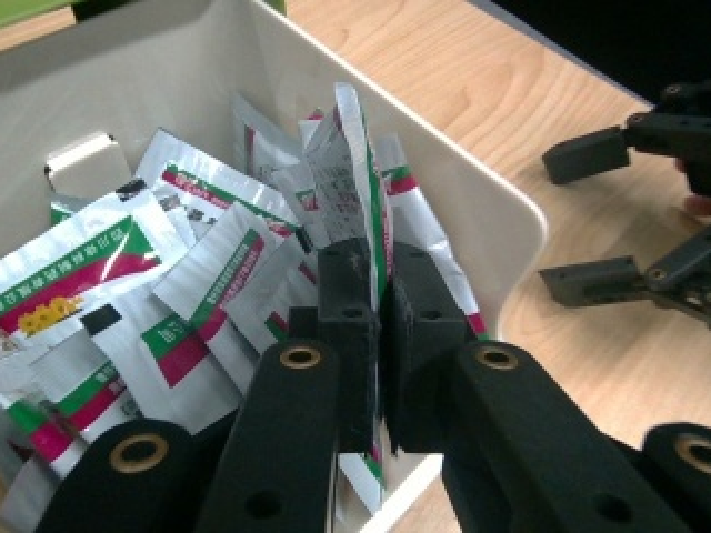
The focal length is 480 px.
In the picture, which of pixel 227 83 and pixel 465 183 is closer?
pixel 465 183

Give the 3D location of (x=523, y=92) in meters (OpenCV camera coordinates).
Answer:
(0.112, -0.117, 0.329)

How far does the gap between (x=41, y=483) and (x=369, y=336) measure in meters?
0.074

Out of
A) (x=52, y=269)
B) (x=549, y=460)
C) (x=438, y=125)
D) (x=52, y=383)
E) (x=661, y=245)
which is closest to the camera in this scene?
(x=549, y=460)

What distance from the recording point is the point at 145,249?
16.2 cm

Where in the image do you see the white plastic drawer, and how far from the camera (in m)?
[474,209], 0.134 m

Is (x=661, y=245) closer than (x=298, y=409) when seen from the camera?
No

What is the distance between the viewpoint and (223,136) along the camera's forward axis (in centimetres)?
19.5

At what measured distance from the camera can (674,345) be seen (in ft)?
0.780

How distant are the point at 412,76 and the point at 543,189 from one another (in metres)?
0.116

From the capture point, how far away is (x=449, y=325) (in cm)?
7.9

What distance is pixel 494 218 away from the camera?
131mm

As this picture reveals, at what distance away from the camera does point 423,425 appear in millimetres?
83

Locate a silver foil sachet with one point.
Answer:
(354,167)

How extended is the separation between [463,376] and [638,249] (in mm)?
240

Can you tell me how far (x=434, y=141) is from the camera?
130 mm

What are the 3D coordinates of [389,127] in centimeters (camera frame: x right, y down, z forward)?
(1.0, -3.9, 13.8)

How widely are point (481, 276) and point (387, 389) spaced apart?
0.217 feet

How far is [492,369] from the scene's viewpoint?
0.072 metres
